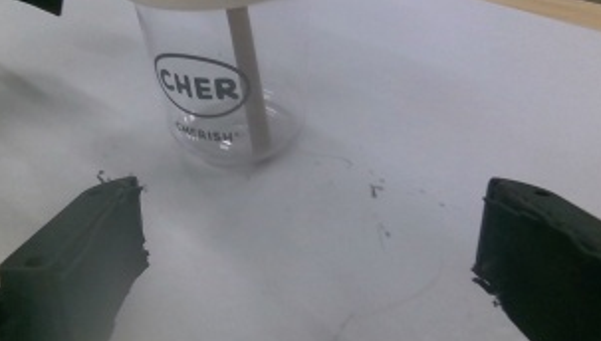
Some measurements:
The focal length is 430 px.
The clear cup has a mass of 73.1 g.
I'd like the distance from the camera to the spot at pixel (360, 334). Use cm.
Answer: about 15.0 cm
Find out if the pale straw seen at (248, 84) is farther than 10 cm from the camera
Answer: yep
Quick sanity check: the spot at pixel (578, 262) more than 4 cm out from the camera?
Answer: yep
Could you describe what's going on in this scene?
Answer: A clear cup with a straw and dark printed lettering stands on a pale surface. Two dark, worn-looking gripper fingers reach in from the left and right edges, with the space between them empty. A few dark marks are scattered on the surface in front of the cup.
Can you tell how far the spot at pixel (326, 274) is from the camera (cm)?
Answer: about 16.7 cm
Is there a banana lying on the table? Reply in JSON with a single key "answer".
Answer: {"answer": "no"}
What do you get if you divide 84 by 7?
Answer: Dividing 84 by 7 gives 12.
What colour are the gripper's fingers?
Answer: The gripper's fingers are black.
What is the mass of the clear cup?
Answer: The clear cup has a mass of 73.1 g.
